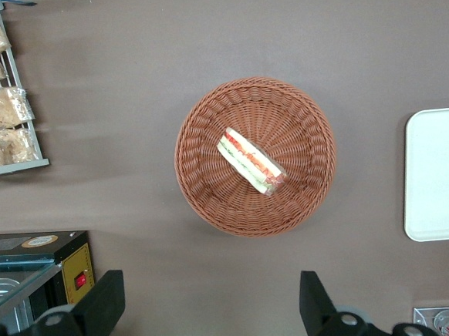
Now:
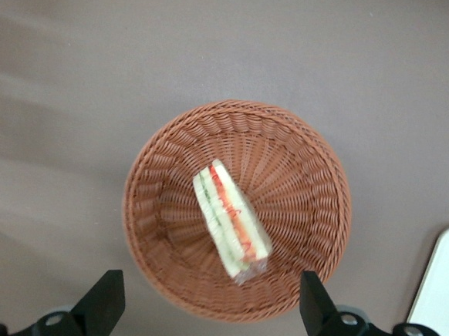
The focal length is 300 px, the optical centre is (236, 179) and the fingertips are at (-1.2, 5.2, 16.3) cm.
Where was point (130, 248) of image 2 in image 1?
[193, 207]
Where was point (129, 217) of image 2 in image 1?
[185, 186]
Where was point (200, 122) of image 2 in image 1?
[208, 106]
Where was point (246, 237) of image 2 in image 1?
[264, 167]
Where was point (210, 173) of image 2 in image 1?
[226, 138]
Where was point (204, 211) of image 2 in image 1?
[231, 163]
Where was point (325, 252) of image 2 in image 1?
[324, 164]
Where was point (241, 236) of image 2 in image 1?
[261, 167]
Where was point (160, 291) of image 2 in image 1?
[222, 229]
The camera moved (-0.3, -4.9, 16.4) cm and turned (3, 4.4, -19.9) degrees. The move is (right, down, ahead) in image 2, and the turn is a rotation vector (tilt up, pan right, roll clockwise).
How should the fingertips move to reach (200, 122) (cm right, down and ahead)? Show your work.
Match in image 1: (208, 106)
Lens distortion: small
Corrected for the turn = (208, 106) rotated by (-3, -4.4, 19.9) degrees = (209, 113)
Shift in x = 209 - 200 = 9 px, too small to triangulate
Depth by eye ≈ 37.9 cm
Right of the camera = (x - centre x) × depth / focal length = (200 - 236) × 37.9 / 300 = -4.5 cm
Down from the camera = (y - centre y) × depth / focal length = (122 - 179) × 37.9 / 300 = -7.2 cm
From the fingertips = (right, down, depth) - fingertips = (-4.5, -7.2, 37.9) - (-1.2, 5.2, 16.3) = (-3.3, -12.4, 21.6) cm
Between the fingers? no
